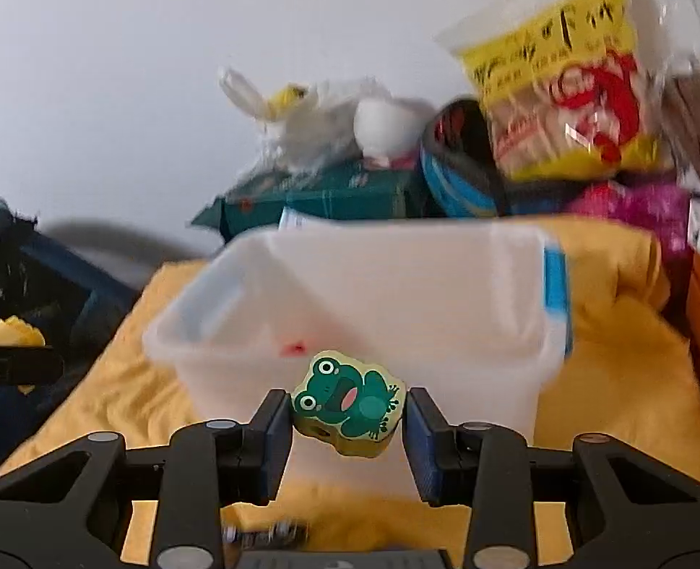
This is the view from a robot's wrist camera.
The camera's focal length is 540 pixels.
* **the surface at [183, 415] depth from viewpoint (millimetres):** 476
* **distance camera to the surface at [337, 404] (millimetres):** 132
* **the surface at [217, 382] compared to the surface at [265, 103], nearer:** surface at [217, 382]
